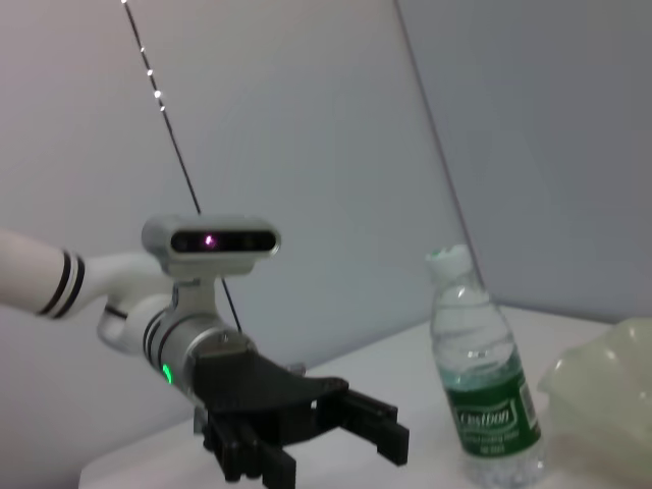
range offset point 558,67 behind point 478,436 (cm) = 22.1
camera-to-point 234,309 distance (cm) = 86.9
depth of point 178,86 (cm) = 82.2
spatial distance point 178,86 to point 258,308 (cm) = 32.1
